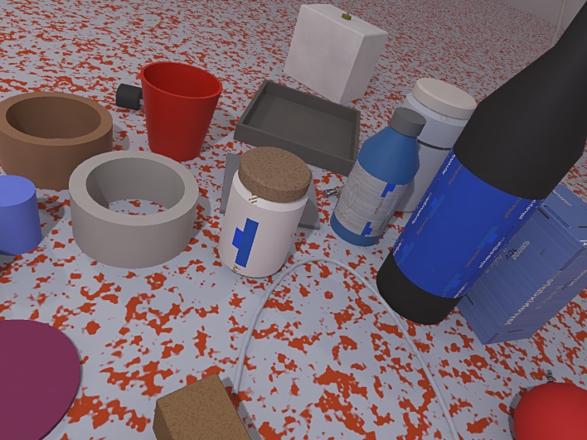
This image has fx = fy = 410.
**Question:** Give me the depth of the spot at (535, 394).
**Answer:** 11.6 in.

**Question:** Depth difference? the charger near (129, 97) vs. the bottle near (379, 180).
**Answer:** 4.5 in.

**Question:** How much distance separates the camera from the spot at (567, 84)?
**Answer:** 9.7 in.

**Question:** distance camera the jar near (263, 210)
**Answer:** 12.1 in.

**Question:** How far are the charger near (129, 97) and the jar near (263, 210) from each other?
**Answer:** 11.6 in.

**Question:** Camera distance of the spot at (210, 437)?
**Answer:** 8.7 in.

